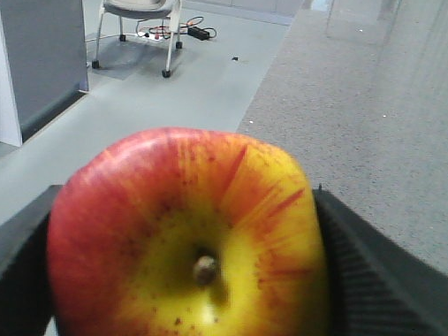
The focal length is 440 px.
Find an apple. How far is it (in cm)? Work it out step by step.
Location: (186, 232)
Opposite edges: (49, 231), (319, 231)
Size in the image = 319 - 49 = 270 px
Real size ≈ 6.0 cm
Depth = focal length * real size / size in the image = 440 * 6.0 / 270 = 9.8 cm
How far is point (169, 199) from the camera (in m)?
0.097
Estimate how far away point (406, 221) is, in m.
0.635
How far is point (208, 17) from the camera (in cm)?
392.3
